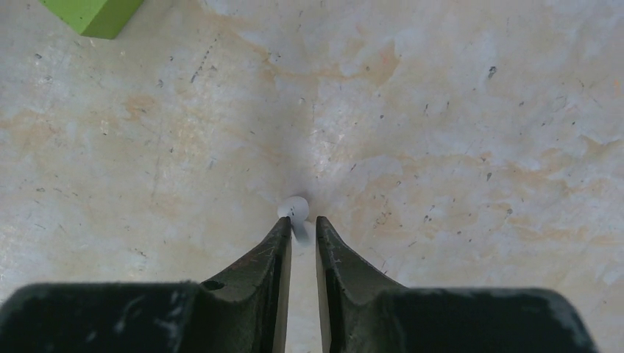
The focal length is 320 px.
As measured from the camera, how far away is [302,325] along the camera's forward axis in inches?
7.79

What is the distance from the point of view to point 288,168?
0.161 m

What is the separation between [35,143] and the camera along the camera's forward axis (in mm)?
142

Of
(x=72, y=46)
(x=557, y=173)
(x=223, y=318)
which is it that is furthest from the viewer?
(x=557, y=173)

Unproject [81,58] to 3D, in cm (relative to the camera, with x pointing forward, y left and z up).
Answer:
(13.3, 9.8, 5.1)

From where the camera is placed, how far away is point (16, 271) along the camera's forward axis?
16.2cm

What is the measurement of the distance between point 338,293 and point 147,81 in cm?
12.4

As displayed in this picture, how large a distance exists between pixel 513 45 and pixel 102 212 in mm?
219

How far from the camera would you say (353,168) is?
16.6cm

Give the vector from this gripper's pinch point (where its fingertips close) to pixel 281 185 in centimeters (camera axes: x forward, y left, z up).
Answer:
(1.5, 1.2, 1.7)

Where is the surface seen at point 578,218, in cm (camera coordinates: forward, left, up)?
(19.7, -16.7, -2.5)

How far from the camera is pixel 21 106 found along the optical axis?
0.136 m

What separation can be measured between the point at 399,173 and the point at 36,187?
7.04 inches

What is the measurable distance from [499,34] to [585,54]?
0.051 m

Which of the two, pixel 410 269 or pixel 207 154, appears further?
pixel 410 269

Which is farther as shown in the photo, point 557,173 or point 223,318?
point 557,173

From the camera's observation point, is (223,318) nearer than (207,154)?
Yes

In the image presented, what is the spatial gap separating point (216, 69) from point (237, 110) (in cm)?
2.0

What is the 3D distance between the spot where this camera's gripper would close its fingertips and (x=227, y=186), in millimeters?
44

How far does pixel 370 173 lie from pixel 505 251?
107mm

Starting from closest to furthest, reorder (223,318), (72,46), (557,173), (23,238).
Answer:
(223,318), (72,46), (23,238), (557,173)

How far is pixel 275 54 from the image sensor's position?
0.467 ft

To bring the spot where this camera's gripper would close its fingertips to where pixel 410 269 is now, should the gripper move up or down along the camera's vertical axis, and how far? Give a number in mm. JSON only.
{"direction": "down", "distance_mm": 35}

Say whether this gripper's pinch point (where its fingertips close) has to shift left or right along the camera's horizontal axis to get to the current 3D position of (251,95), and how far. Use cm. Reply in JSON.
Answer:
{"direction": "left", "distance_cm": 2.4}

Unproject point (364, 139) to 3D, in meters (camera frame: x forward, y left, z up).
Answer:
(0.161, -0.027, 0.020)

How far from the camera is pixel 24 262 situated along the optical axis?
0.528 feet

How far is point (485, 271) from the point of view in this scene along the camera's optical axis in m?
0.202
